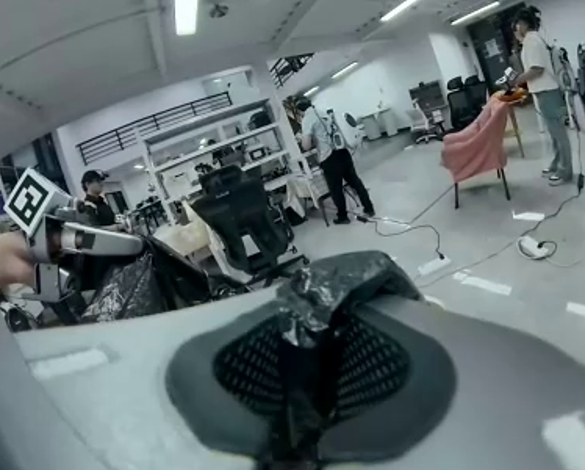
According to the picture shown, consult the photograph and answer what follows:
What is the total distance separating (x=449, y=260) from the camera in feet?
4.938

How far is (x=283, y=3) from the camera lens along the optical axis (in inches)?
85.35

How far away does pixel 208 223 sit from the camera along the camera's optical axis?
68.02 inches

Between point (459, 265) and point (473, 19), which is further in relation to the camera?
point (473, 19)

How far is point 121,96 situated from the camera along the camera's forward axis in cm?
273.9

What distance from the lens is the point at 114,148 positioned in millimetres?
6646

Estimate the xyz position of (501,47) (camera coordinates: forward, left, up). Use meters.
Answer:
(2.923, -4.604, 3.763)

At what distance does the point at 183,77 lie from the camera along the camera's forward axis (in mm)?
2975

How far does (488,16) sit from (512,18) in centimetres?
54.4

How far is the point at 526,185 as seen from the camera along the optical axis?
1674 mm

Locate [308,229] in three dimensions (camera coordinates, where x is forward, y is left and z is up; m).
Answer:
(3.140, -0.214, 0.067)

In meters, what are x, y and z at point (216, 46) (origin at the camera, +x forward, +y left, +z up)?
(2.796, 1.249, 2.774)

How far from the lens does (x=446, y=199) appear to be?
2255 millimetres

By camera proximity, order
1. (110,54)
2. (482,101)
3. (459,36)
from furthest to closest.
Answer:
(459,36) → (482,101) → (110,54)

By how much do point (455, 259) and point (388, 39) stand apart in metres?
4.809

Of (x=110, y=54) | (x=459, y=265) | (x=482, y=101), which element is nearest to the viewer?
(x=459, y=265)

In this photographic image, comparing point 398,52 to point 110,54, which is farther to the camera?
point 398,52

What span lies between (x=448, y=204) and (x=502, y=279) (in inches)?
48.77

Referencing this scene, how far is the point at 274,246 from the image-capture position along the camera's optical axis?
6.125 feet

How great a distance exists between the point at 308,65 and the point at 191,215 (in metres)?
4.208

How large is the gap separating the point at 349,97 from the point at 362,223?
3.639 meters

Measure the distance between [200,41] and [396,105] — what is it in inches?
160.90

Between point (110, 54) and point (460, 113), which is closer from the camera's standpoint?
point (110, 54)
